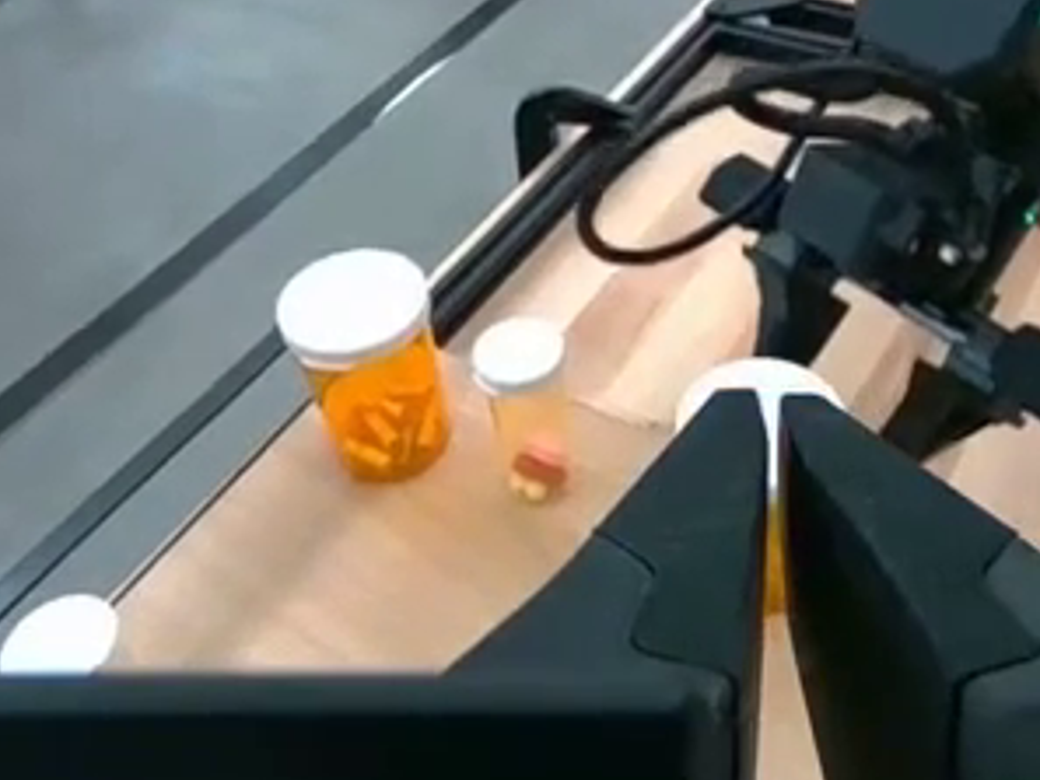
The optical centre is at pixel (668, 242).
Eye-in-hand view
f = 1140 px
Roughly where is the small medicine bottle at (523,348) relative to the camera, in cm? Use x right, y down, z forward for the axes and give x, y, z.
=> (-4.3, 3.2, 33.9)
